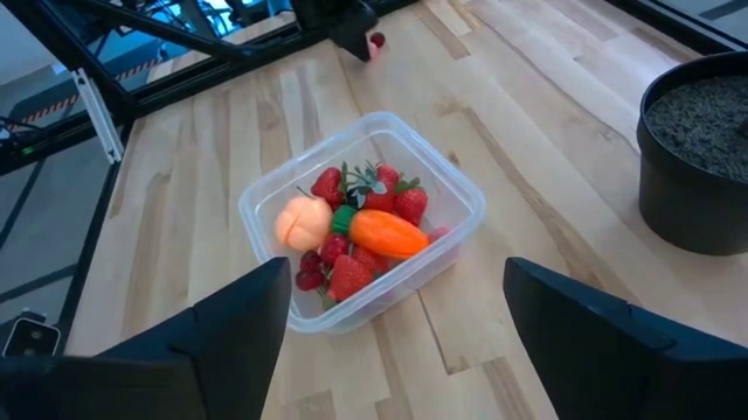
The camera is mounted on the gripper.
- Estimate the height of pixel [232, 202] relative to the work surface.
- 0.0 centimeters
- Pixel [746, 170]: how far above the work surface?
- 8.3 centimeters
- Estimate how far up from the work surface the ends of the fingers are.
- 19.3 centimeters
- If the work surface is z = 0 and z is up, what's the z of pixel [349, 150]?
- 4.9 centimeters
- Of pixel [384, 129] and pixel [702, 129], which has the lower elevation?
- pixel [384, 129]
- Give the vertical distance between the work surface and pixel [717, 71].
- 8.6 centimeters
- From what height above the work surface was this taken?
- 28.9 centimeters
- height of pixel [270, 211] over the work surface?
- 4.5 centimeters
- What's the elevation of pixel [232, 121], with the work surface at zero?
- 0.0 centimeters
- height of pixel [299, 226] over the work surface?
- 4.1 centimeters
